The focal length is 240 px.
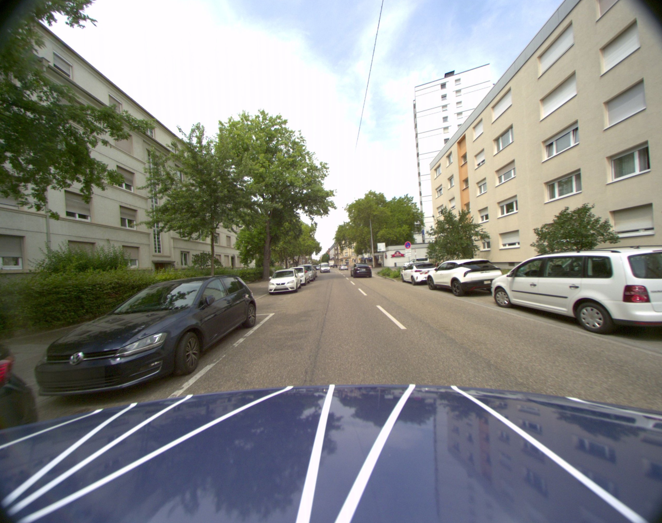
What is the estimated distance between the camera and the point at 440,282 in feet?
37.4

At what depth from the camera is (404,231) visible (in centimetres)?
5231

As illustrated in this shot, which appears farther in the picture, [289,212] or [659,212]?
[289,212]

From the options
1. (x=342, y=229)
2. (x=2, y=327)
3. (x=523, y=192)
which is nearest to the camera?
(x=2, y=327)

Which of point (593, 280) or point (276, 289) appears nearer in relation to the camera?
point (593, 280)

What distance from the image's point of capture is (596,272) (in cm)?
474

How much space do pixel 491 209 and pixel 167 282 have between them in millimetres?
25553

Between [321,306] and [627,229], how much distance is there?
15.2 metres

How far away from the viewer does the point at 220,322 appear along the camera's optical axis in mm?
4612

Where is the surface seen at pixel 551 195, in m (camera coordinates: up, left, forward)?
(4.34, -14.60, 15.70)

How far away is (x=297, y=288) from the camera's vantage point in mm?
14522

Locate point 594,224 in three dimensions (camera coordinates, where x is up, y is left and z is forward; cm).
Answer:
(172, -1222, 1097)

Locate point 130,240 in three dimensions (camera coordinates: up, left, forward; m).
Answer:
(1.58, 15.49, 18.45)

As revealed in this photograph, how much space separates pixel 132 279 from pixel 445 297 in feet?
43.2

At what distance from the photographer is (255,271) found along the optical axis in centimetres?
2435

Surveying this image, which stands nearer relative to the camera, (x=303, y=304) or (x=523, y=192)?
(x=303, y=304)

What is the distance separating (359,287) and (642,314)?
439 inches

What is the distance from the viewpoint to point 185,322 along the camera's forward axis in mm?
3735

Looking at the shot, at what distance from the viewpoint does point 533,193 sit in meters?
16.8

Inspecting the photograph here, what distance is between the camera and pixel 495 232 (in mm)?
21323

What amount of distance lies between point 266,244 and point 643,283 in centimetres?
2506

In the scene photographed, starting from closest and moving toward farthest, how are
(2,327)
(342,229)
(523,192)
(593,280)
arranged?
1. (593,280)
2. (2,327)
3. (523,192)
4. (342,229)

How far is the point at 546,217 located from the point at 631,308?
1556 centimetres
